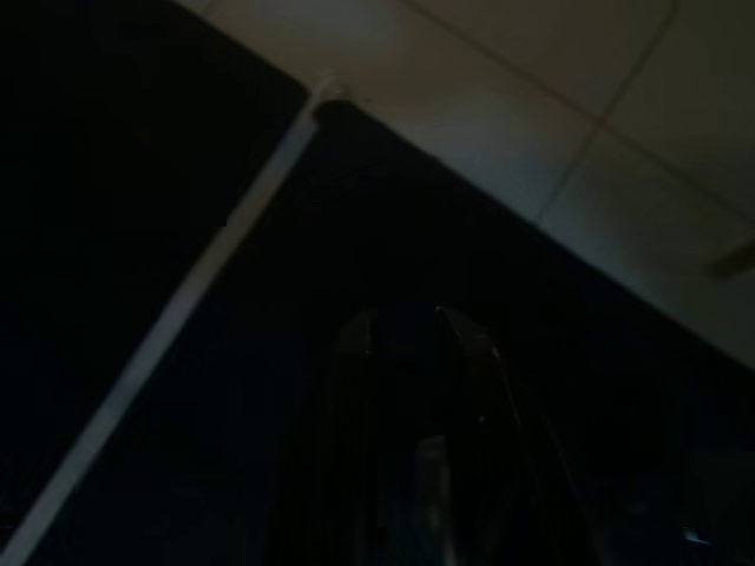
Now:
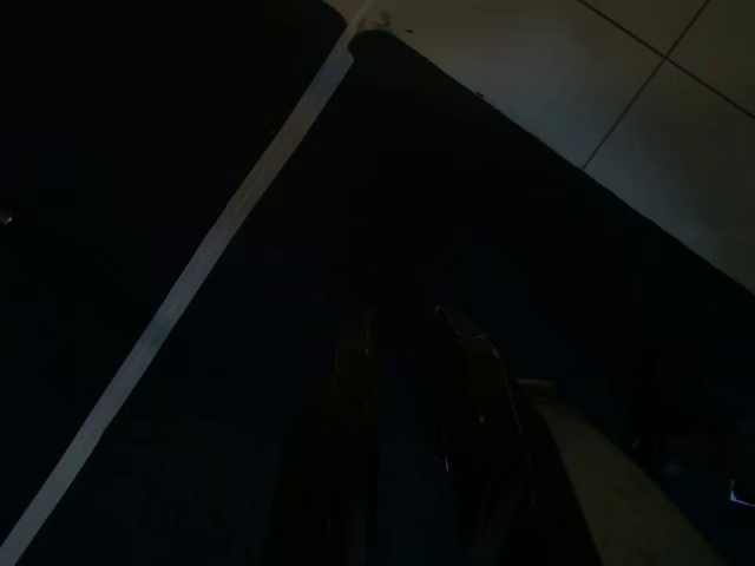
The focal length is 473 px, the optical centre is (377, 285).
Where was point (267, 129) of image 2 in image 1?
[233, 192]
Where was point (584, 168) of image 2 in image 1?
[536, 223]
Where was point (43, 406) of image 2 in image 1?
out of view
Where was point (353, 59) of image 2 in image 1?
[317, 127]
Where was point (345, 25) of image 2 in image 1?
[306, 95]
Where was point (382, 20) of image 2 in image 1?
[342, 91]
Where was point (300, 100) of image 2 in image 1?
[265, 165]
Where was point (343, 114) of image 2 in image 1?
[308, 178]
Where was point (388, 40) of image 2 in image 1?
[349, 110]
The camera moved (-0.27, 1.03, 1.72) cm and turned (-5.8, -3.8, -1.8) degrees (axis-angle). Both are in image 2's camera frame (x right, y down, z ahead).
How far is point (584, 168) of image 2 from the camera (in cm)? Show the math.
In image 1: (536, 223)
Lens distortion: small
With the camera's turn undone = (536, 223) rotated by (5.8, 3.8, 1.8) degrees = (578, 177)
Parallax in y = 177 − 168 = 9 px, too small to triangulate
Depth by eye ≈ 62.6 cm
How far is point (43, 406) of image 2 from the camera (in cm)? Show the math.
In image 1: out of view, so can't triangulate
Depth by eye ≈ 67.9 cm
